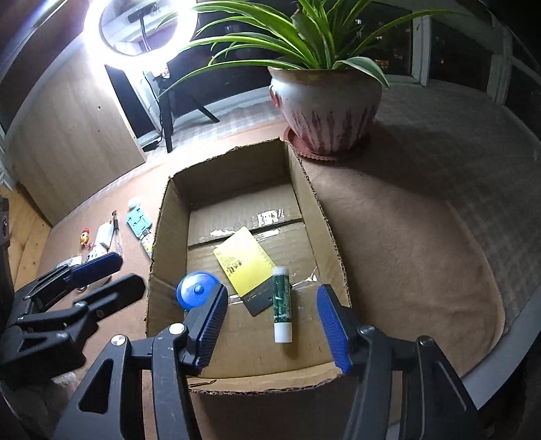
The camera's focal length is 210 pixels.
I'd like the distance from the camera to the blue lid. Give it in metres. Roughly is fine. It may not be in the frame, in which case answer "absent".
=> That's 0.20m.
Give the pixel coordinates of the green stick. It may not be in the frame, in which case answer "absent".
=> (281, 301)
What's the z-distance of the point at (258, 223) from the camera in metres? Roughly is fine.
=> Around 0.26m.
